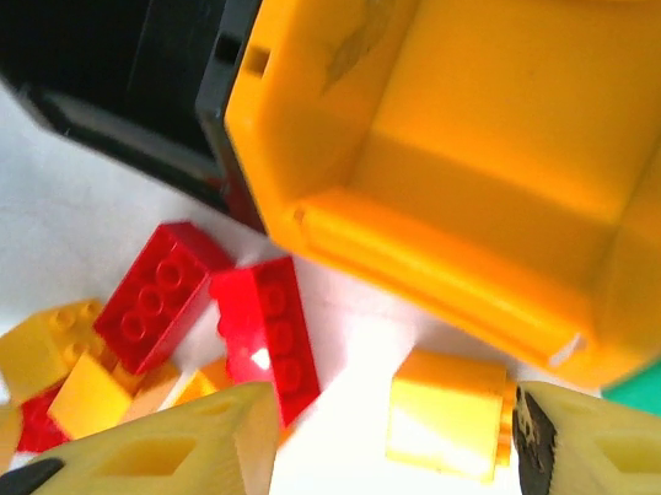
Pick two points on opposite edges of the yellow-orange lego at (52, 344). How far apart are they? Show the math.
Real size: about 3.1 cm
Edges: (35, 313), (68, 373)
Apparent size = sqrt((68 - 35)^2 + (373 - 313)^2) = 68 px
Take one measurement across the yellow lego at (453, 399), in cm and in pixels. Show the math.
Real size: about 4.1 cm
Edges: (441, 471), (461, 358)
Apparent size = sqrt((461 - 441)^2 + (471 - 358)^2) = 115 px
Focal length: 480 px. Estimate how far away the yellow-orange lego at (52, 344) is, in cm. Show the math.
Distance from the camera = focal length * real size / apparent size = 480 * 3.1 / 68 = 21.9 cm
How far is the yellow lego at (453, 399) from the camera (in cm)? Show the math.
Distance from the camera = focal length * real size / apparent size = 480 * 4.1 / 115 = 17.1 cm
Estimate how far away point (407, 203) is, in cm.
18.8
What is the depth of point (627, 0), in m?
0.160
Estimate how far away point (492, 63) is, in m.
0.176
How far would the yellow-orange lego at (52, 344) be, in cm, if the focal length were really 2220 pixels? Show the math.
Distance from the camera = focal length * real size / apparent size = 2220 * 3.1 / 68 = 101.2 cm
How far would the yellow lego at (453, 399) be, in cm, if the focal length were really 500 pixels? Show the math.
Distance from the camera = focal length * real size / apparent size = 500 * 4.1 / 115 = 17.8 cm
